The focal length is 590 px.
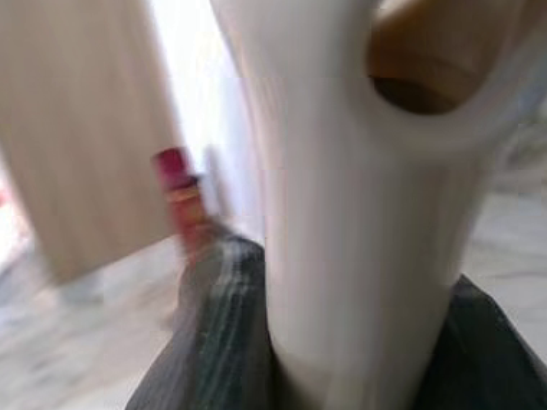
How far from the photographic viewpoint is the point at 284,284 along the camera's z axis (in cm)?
6.3

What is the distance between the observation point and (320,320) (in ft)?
0.20

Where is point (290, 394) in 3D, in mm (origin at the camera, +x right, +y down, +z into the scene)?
(2, 23, 70)

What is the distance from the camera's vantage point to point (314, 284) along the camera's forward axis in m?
0.06

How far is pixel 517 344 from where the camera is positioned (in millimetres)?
63

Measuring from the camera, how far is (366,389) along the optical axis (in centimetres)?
6.8

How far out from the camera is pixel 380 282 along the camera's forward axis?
0.193ft

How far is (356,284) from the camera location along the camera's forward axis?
2.31 inches

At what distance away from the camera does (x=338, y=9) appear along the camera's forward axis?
0.06 m

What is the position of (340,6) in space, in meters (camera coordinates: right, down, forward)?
(0.007, -0.020, 0.060)

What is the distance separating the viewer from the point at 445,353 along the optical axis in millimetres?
66

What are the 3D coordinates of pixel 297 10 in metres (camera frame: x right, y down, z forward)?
(0.002, -0.020, 0.061)
